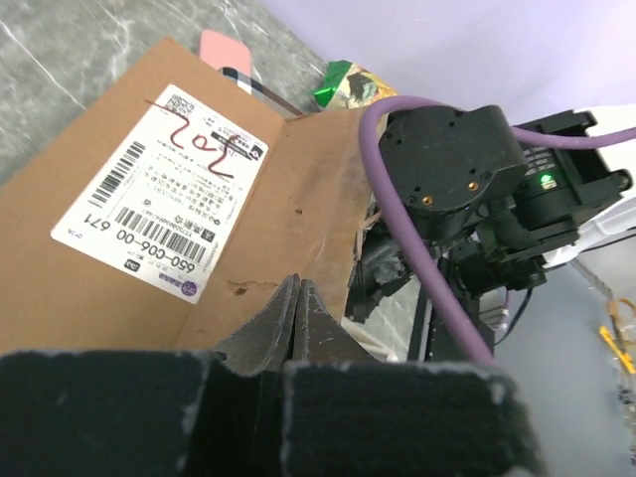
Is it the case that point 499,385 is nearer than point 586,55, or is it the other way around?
point 499,385

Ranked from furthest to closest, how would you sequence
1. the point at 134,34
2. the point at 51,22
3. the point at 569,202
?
the point at 134,34
the point at 51,22
the point at 569,202

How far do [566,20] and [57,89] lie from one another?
682mm

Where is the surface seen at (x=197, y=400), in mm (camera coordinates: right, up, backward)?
(-11, -15, -36)

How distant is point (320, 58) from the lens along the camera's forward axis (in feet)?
2.22

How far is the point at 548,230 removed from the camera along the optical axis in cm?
23.9

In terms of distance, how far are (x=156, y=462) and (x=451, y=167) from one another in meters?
0.18

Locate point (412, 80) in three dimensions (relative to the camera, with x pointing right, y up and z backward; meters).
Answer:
(0.175, 0.291, -0.704)

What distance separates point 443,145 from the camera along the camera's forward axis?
185 millimetres

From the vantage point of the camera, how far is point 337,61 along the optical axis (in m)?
0.65

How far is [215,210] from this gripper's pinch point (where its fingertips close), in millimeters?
94

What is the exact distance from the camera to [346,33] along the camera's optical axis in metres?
0.68

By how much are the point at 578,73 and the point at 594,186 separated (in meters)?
0.52

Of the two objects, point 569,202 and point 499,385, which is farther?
point 569,202

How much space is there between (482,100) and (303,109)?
0.34 metres

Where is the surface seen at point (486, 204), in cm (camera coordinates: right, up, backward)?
(9.2, 2.0, -20.9)

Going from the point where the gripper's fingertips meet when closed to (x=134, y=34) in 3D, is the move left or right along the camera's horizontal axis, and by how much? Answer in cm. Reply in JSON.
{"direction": "left", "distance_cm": 21.4}

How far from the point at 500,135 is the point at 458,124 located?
0.064 ft

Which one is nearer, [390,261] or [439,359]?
[390,261]

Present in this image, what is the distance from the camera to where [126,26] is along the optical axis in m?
0.46

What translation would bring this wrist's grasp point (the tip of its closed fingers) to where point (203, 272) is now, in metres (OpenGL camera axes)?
(-0.053, 0.001, -0.053)

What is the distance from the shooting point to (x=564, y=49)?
1.967 ft

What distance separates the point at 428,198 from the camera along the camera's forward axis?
18.0 cm

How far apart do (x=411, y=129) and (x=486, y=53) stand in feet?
1.84

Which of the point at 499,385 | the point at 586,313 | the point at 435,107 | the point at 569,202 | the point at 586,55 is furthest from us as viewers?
the point at 586,313

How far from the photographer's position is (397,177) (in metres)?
0.19

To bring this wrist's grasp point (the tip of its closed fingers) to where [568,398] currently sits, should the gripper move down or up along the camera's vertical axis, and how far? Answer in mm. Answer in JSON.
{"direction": "down", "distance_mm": 253}
